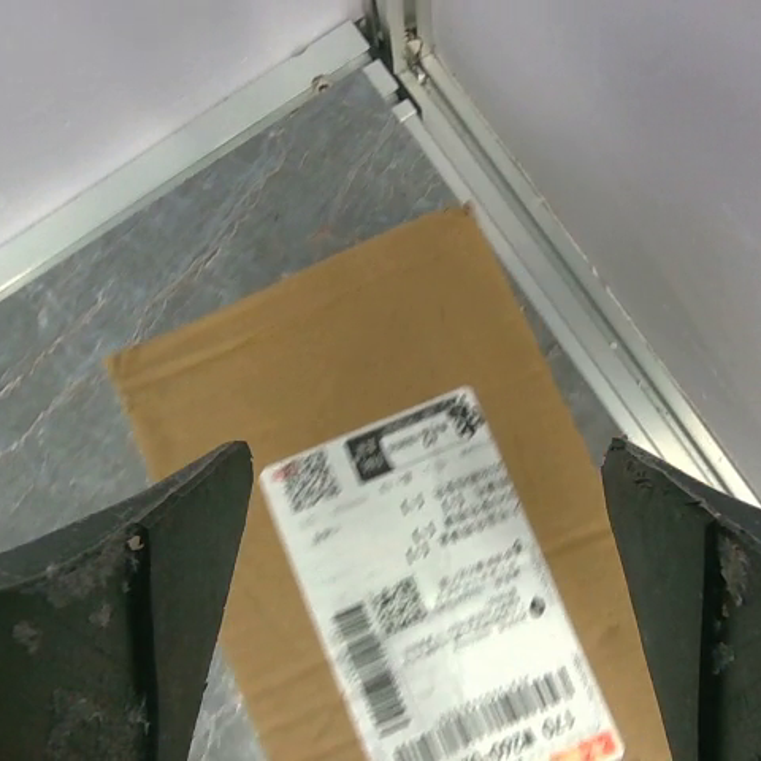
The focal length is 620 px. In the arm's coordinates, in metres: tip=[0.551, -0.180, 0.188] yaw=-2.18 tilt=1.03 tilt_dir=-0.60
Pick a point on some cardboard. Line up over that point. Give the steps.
Cardboard: at (408, 317)
Spot straight below the gripper: (429, 461)
Gap right in the image ~ -0.007 m
Gap up in the image ~ 0.048 m
Image right, in the arm's axes = (cos(yaw), sin(yaw)) = (cos(-2.18), sin(-2.18)) = (-0.572, -0.820)
Image up, in the arm's axes = (-sin(yaw), cos(yaw)) = (0.820, -0.572)
Move = gap right * image right + gap up * image up = -0.007 * (-0.572, -0.820) + 0.048 * (0.820, -0.572) = (0.043, -0.022) m
New position = tip + move = (0.551, -0.180) + (0.043, -0.022) = (0.594, -0.202) m
Length of the move = sqrt(0.043**2 + (-0.022)**2) = 0.048 m
Lined up before the move (within 0.02 m)? 0.048 >= 0.02, so no
